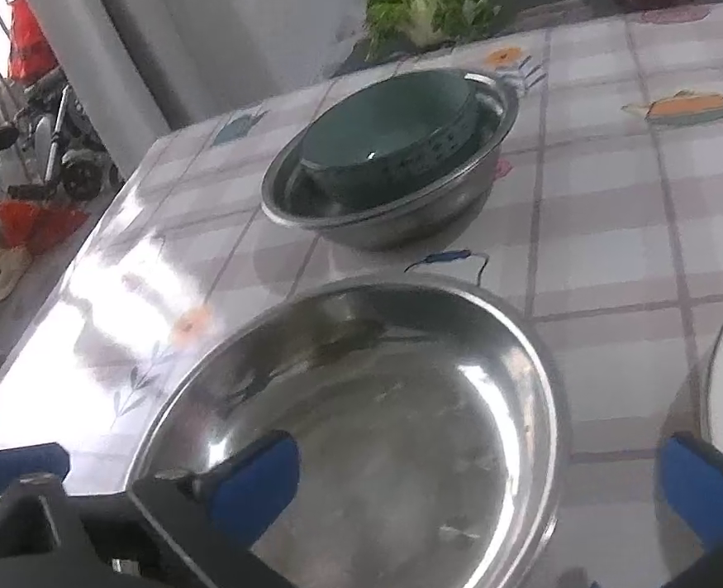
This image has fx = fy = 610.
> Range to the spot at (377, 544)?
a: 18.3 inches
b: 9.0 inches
b
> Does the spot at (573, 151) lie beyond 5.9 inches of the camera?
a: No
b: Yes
b
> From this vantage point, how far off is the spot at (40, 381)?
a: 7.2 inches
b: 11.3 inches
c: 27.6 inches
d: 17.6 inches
d
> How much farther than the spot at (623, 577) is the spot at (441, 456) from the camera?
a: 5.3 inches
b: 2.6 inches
b
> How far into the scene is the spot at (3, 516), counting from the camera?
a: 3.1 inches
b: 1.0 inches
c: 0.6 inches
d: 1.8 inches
a
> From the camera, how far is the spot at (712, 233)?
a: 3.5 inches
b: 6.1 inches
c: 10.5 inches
c
